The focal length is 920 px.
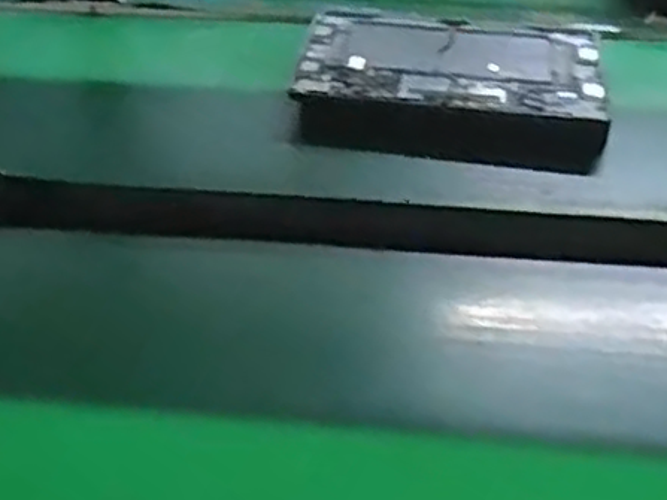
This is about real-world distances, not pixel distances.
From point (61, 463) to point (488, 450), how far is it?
230 mm

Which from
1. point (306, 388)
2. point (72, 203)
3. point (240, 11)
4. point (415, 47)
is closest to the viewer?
point (72, 203)

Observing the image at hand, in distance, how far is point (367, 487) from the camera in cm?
47.7

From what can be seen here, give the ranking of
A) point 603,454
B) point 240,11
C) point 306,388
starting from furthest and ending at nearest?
point 240,11, point 306,388, point 603,454

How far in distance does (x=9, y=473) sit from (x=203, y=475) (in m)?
0.107

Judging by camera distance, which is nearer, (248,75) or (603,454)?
(603,454)

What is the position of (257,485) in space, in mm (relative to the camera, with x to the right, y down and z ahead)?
(-40, 123, 483)

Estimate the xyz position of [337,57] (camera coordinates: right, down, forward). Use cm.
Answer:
(0.3, -16.9, 80.8)

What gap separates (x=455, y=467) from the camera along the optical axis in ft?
1.596

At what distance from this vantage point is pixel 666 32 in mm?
937

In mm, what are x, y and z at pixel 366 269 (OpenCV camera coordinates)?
(25, 15, 724)

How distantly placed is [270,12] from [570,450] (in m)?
0.644

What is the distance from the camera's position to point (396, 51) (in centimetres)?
83.1

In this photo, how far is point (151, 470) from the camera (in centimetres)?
49.3

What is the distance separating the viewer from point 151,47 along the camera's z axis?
986mm

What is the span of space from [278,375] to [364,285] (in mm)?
99

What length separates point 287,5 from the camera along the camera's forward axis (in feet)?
3.279

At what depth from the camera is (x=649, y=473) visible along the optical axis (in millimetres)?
489

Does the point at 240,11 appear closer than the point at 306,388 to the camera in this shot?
No

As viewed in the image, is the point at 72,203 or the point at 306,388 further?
the point at 306,388

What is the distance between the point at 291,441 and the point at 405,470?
0.061 metres

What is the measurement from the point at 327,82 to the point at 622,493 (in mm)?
416

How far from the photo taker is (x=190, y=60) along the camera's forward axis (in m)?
0.995
